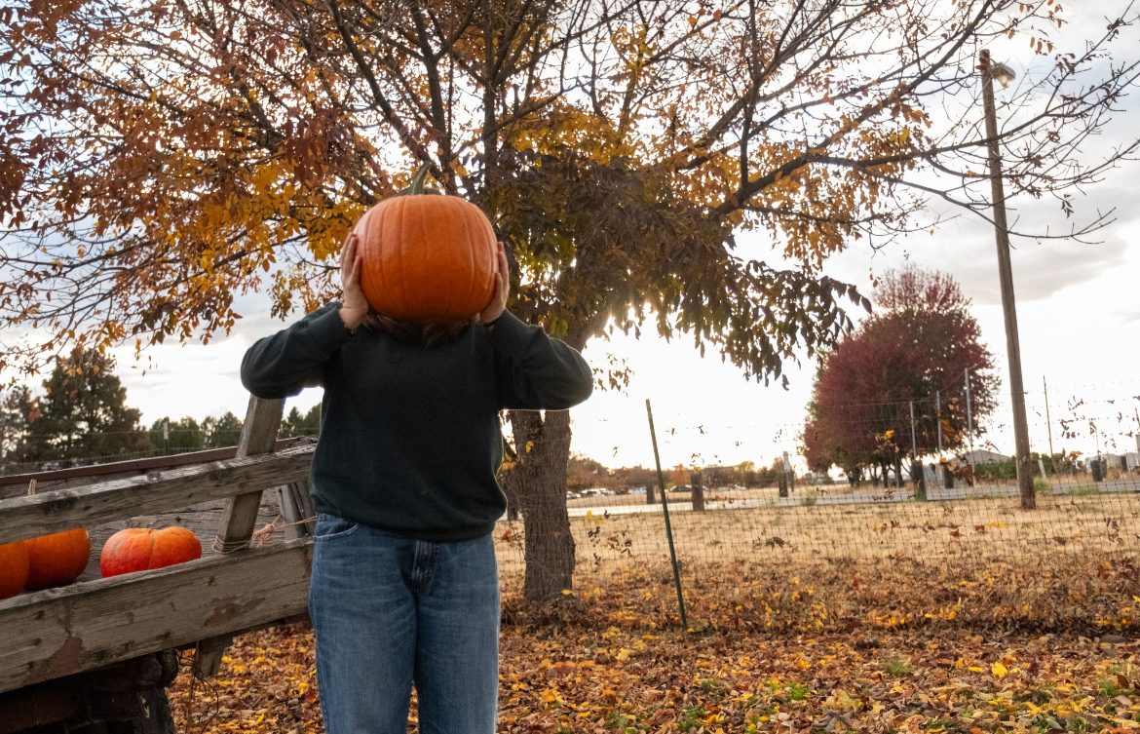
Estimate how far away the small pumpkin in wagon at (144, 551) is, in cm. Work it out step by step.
Edge pixels: (100, 556), (198, 539)
True size ~ 34.6 cm
Size in pixels = sqrt((198 - 100)**2 + (556 - 539)**2) = 99 px
Focal length ~ 850 px
Distance from the camera = focal length * true size / size in pixels = 850 * 34.6 / 99 = 297.1 cm
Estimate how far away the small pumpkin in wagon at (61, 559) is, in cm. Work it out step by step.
Edge pixels: (25, 543), (90, 543)
True size ~ 23.0 cm
Size in pixels = 90 - 25 = 65 px
Distance from the camera = focal length * true size / size in pixels = 850 * 23.0 / 65 = 300.8 cm
